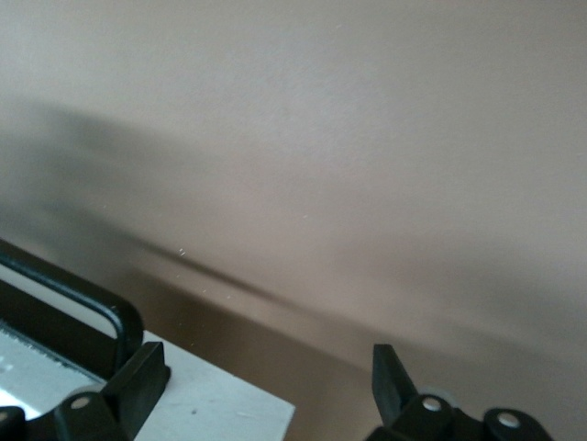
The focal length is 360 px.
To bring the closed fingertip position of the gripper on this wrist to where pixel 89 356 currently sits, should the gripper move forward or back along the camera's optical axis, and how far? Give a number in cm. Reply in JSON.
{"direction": "forward", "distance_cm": 2.1}

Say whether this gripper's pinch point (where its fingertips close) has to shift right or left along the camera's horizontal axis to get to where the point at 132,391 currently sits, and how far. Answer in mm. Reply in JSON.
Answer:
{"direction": "left", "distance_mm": 45}

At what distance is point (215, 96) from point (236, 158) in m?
0.057

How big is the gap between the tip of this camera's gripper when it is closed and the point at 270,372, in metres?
0.175

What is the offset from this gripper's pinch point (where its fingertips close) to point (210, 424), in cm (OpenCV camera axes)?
(-3.1, 3.9, 0.7)

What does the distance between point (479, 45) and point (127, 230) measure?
1.114 feet

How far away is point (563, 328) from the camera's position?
0.821 feet

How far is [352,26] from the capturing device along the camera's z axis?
0.270m

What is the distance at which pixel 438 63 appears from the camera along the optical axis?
0.838 feet

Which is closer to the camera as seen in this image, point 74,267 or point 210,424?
point 210,424

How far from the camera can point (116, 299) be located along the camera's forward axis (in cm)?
18.0

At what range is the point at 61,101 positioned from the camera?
1.174ft

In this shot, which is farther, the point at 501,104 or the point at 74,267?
the point at 74,267

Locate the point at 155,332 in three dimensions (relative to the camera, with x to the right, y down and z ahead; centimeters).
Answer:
(-14.0, 11.0, 35.3)

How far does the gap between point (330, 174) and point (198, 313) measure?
0.594 ft

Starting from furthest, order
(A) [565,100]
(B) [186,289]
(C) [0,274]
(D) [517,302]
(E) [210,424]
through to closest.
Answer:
(B) [186,289], (D) [517,302], (A) [565,100], (C) [0,274], (E) [210,424]

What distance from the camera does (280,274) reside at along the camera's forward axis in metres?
0.308

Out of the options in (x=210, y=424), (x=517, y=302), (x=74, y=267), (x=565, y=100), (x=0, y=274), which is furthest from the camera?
(x=74, y=267)

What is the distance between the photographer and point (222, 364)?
335 millimetres

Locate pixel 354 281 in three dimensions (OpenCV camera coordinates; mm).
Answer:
(48, 49, 290)

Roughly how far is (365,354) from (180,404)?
16.6cm

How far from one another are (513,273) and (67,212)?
0.418 meters

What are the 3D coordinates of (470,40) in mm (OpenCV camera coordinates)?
(123, -128, 248)

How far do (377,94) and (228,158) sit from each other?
0.134m

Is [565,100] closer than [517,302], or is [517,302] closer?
[565,100]

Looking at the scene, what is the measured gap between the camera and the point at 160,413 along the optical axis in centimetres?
17.0

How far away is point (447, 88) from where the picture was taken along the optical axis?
10.07 inches
